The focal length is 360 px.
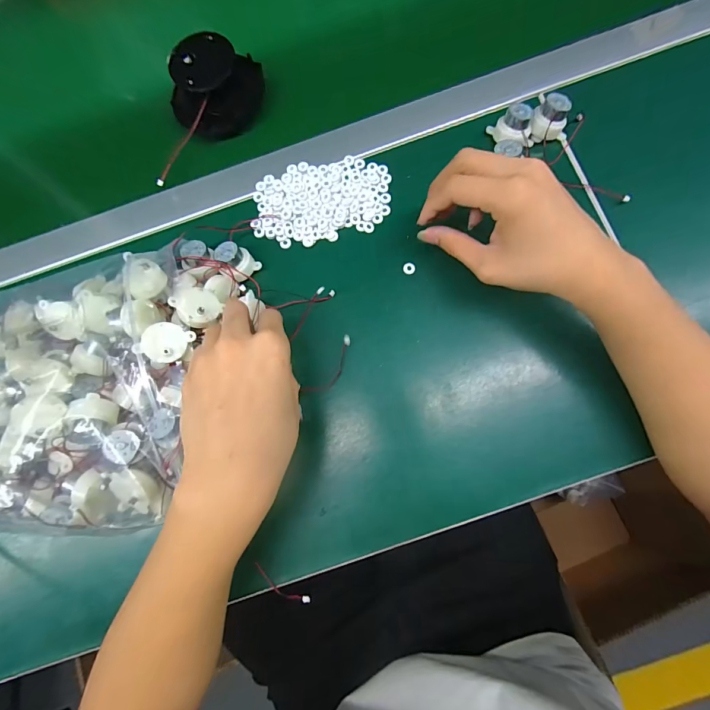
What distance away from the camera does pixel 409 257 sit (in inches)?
13.17

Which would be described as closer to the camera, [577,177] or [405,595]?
[577,177]

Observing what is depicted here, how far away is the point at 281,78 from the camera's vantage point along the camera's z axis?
2.581 ft

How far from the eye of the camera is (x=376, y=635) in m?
0.409

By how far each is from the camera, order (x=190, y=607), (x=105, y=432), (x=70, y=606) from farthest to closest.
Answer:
(x=70, y=606), (x=105, y=432), (x=190, y=607)

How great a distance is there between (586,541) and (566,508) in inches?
3.68

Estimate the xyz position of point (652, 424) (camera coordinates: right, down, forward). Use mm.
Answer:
(229, 54, 277)

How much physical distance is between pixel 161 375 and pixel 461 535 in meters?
0.389

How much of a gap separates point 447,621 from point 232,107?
23.81 inches

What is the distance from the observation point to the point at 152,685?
8.87 inches

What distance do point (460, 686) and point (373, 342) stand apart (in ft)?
1.012

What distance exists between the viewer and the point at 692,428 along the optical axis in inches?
9.81

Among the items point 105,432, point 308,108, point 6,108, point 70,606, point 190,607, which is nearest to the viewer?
point 190,607

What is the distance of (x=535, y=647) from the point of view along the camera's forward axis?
383 millimetres

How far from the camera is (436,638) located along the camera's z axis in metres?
0.412

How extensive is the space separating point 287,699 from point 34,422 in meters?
0.430

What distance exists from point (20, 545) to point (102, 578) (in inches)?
3.02

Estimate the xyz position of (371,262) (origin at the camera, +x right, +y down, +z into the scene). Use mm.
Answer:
(16, -88, 338)

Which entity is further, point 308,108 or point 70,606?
point 308,108

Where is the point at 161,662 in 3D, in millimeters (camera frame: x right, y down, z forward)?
(-121, 193, 225)

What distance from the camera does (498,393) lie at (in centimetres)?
31.4

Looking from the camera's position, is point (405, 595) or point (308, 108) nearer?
point (405, 595)

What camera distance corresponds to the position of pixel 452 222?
0.311 metres
